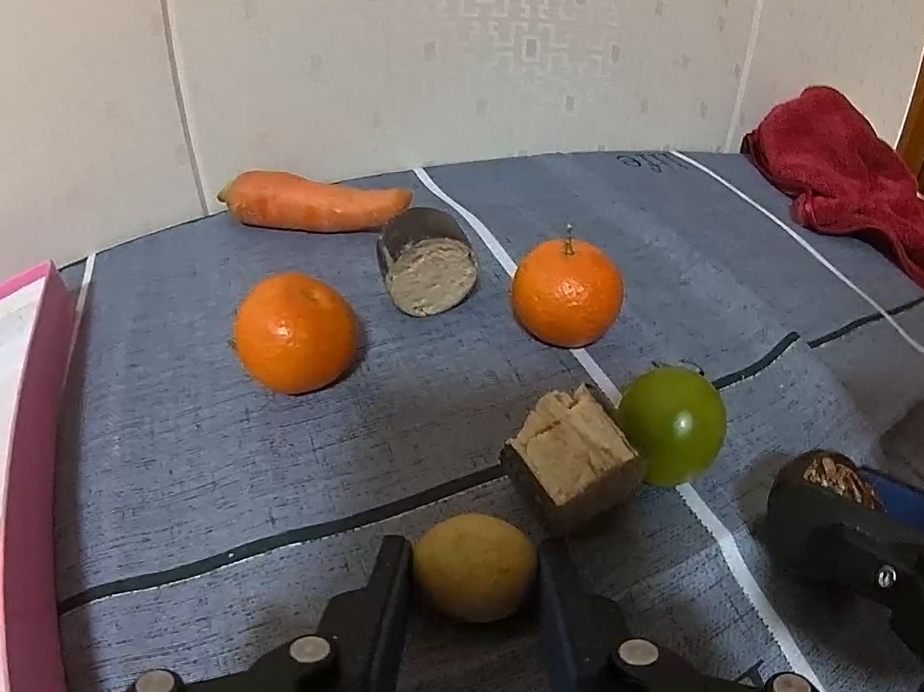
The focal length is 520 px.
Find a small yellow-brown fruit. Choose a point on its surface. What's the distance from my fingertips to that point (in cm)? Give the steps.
Where the fingertips would meet: pixel (469, 550), depth ≈ 13.1 cm
Small yellow-brown fruit: pixel (471, 578), depth ≈ 10.8 cm
Ahead = object depth - fingertip depth = 10.8 - 13.1 = -2.3 cm
Right of the fingertips ≈ 0.1 cm
Down from the fingertips ≈ 0.0 cm
Straight-line distance = sqrt(ahead^2 + right^2 + down^2) = sqrt((-2.3)^2 + 0.1^2 + 0.0^2) = 2.3 cm
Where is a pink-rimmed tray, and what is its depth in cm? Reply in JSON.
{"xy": [44, 419], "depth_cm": 13.8}
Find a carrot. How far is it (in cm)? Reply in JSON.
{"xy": [315, 205], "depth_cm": 22.1}
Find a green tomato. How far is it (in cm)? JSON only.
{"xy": [671, 422], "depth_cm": 12.8}
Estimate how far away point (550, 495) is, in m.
0.119
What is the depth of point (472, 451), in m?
0.154
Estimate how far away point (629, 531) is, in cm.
13.7
